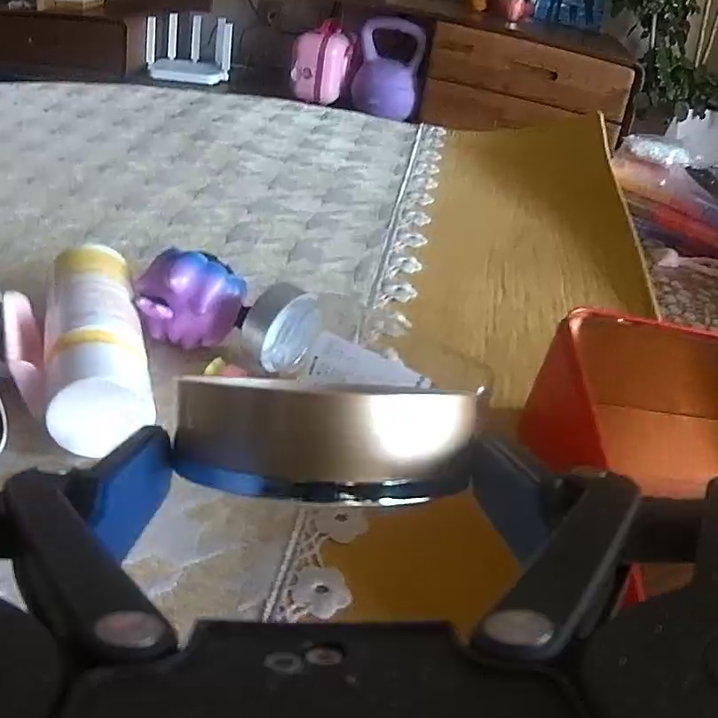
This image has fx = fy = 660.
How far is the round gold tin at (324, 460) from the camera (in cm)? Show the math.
True size: about 2.1 cm
Edges: (322, 502), (329, 386)
Size in pixels = sqrt((329 - 322)^2 + (502 - 386)^2) = 116 px
Depth = focal length * true size / size in pixels = 660 * 2.1 / 116 = 11.9 cm
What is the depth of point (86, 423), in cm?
24.2
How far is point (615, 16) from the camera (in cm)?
150.2
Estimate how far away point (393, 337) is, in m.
0.355
